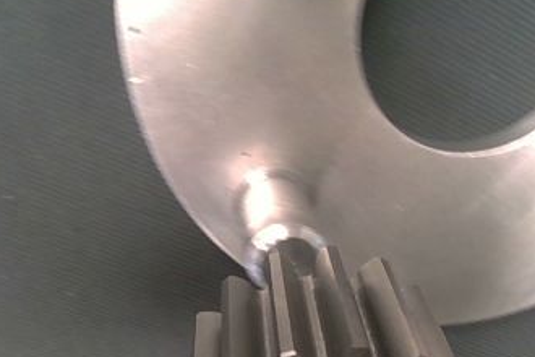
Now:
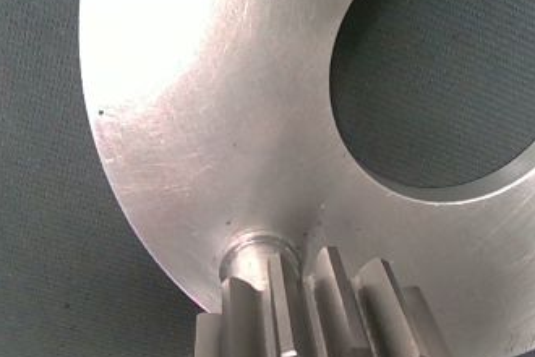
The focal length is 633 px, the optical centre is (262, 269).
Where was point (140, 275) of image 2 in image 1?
[152, 202]
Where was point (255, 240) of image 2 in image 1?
[271, 175]
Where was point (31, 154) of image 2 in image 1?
[56, 69]
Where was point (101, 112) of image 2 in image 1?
[131, 29]
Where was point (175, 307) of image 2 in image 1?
[186, 238]
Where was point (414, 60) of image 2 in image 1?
[438, 9]
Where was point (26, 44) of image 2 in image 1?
out of view
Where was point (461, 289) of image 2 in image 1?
[462, 241]
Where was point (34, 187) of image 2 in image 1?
[56, 103]
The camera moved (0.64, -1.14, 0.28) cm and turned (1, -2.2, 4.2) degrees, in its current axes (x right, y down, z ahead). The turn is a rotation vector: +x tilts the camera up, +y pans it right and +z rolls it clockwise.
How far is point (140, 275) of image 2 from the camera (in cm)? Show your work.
In image 1: (152, 202)
Lens distortion: small
Without the rotation = (152, 202) rotated by (-1, 2.2, -4.2) degrees = (173, 221)
Disparity in y = 221 - 275 = -54 px
Pixels from centre = 221 - 269 = -48 px
Depth = (focal length * move down - pixels from centre * move ahead) / disparity = (633 * (-1.14) - (-48) * 0.28) / (-54) = (-721.62 - (-13.44)) / (-54) = -708.18 / (-54) = 13.1 cm
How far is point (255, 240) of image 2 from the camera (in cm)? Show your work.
In image 1: (271, 175)
Lens distortion: small
Without the rotation = (271, 175) rotated by (-1, 2.2, -4.2) degrees = (289, 185)
Disparity in y = 185 - 240 = -55 px
Pixels from centre = 185 - 269 = -84 px
Depth = (focal length * move down - pixels from centre * move ahead) / disparity = (633 * (-1.14) - (-84) * 0.28) / (-55) = (-721.62 - (-23.52)) / (-55) = -698.1 / (-55) = 12.7 cm
